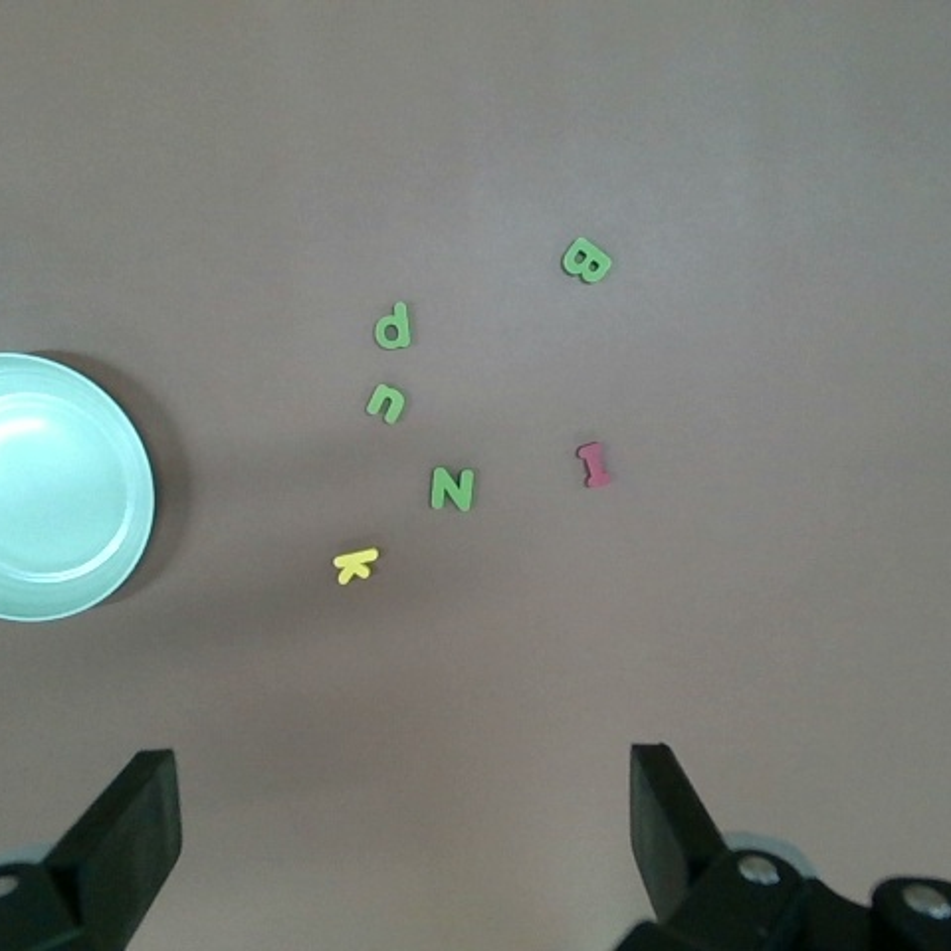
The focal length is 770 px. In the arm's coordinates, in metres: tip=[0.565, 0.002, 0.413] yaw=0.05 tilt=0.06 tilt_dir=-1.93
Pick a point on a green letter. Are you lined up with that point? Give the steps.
Green letter: pixel (444, 486)
Where the gripper would land: (448, 465)
Gap right in the image ≈ -0.003 m
Gap up in the image ≈ -0.015 m
Image right, in the arm's axes = (cos(yaw), sin(yaw)) = (cos(0.05), sin(0.05)) = (0.999, 0.050)
Image up, in the arm's axes = (-sin(yaw), cos(yaw)) = (-0.050, 0.999)
Move = gap right × image right + gap up × image up = -0.003 × (0.999, 0.050) + (-0.015) × (-0.050, 0.999) = (-0.002, -0.015) m
Target = tip + move = (0.565, 0.002) + (-0.002, -0.015) = (0.563, -0.013) m
Distance to move = √((-0.002)² + (-0.015)²) = 0.015 m
Lined up (within 0.02 m)? 0.015 < 0.02, so yes
